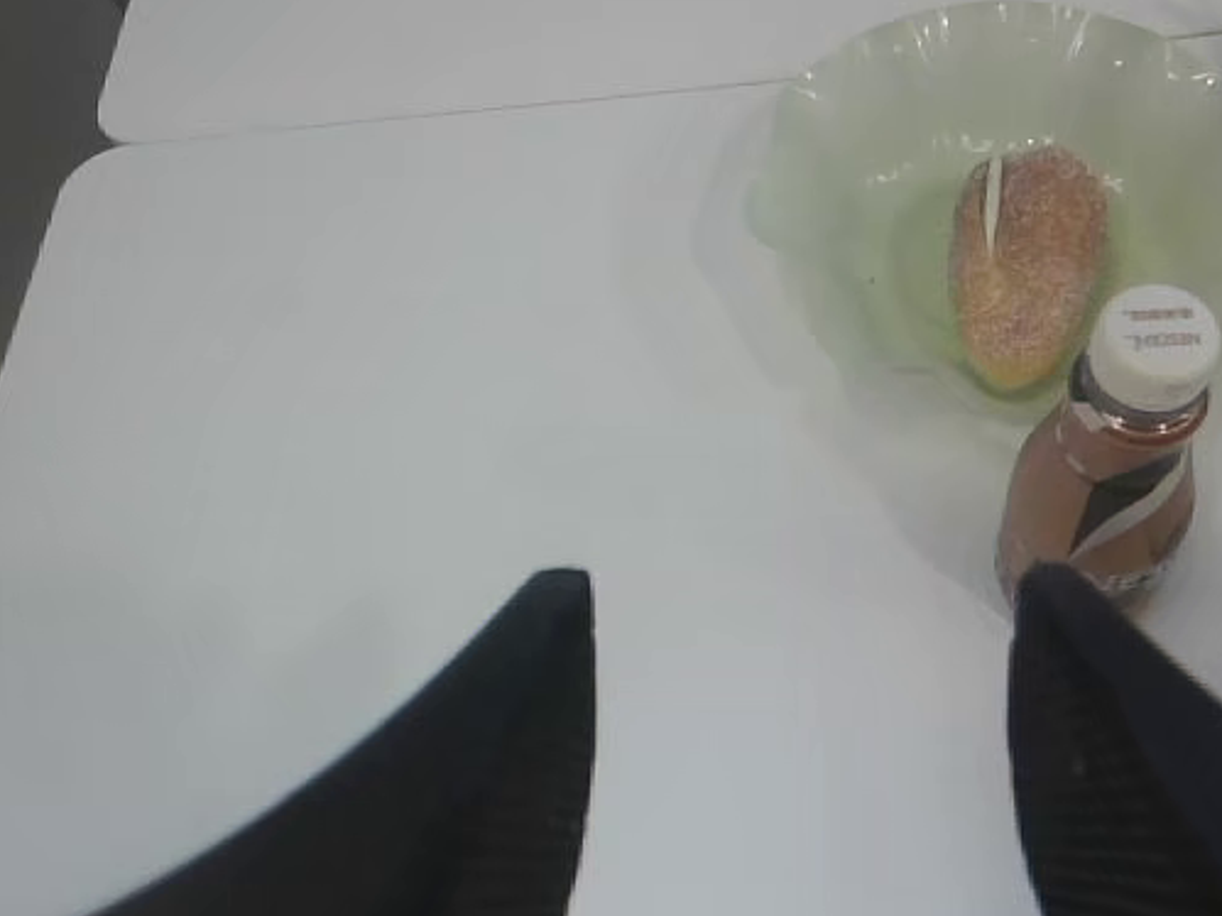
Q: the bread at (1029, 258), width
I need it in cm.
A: 5.7 centimeters.
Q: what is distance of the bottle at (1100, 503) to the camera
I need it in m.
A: 0.356 meters.
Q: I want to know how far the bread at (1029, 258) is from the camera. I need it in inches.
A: 18.2 inches.
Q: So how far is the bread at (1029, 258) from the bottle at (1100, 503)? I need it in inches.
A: 5.2 inches.
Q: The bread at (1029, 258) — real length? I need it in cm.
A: 9.6 centimeters.
